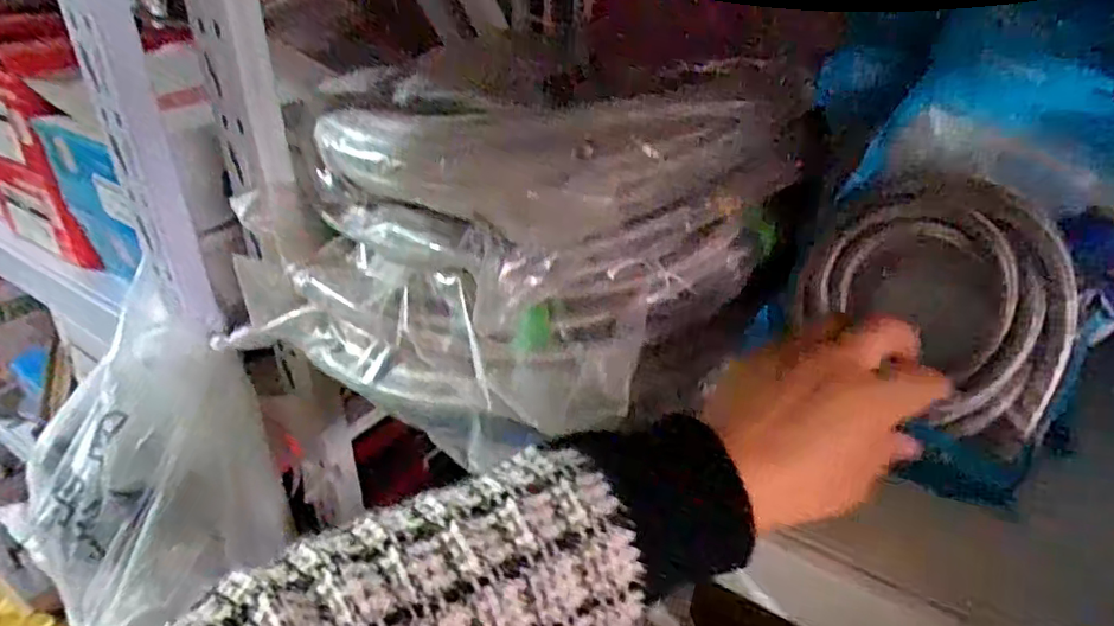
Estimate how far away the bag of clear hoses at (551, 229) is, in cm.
43.4
